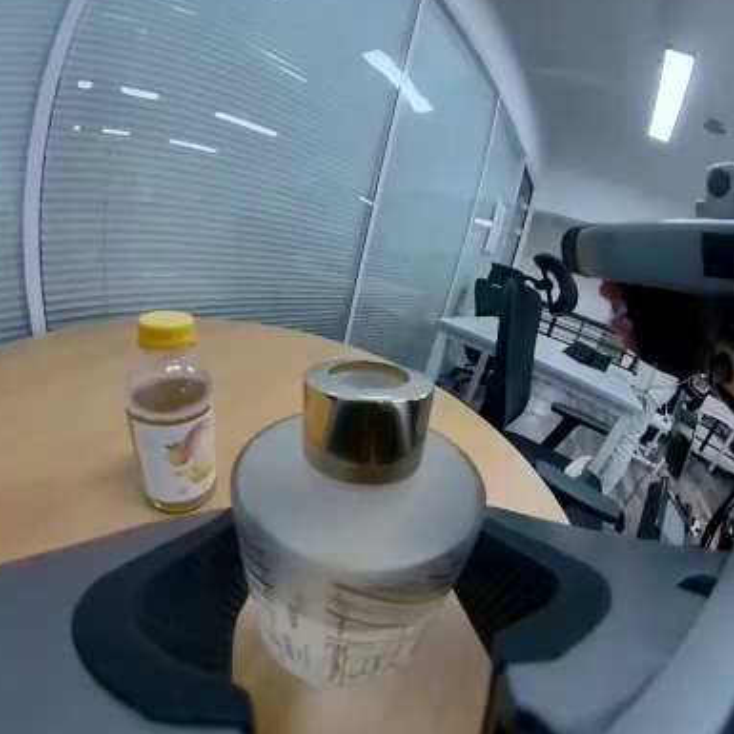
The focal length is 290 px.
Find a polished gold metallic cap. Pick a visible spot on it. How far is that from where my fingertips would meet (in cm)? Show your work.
Where the fingertips would meet: pixel (370, 502), depth: about 11.0 cm
Polished gold metallic cap: pixel (363, 408), depth: about 5.0 cm
Ahead = object depth - fingertip depth = 5.0 - 11.0 = -6.0 cm
Right of the fingertips: about -0.6 cm
Down from the fingertips: about -4.7 cm
Distance = sqrt(ahead^2 + right^2 + down^2) = sqrt((-6.0)^2 + (-0.6)^2 + (-4.7)^2) = 7.6 cm
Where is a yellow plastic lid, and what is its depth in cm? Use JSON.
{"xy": [159, 330], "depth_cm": 17.1}
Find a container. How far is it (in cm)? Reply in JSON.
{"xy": [168, 387], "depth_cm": 18.7}
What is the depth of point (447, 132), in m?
1.234
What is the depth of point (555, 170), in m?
2.699
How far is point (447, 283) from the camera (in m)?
1.922
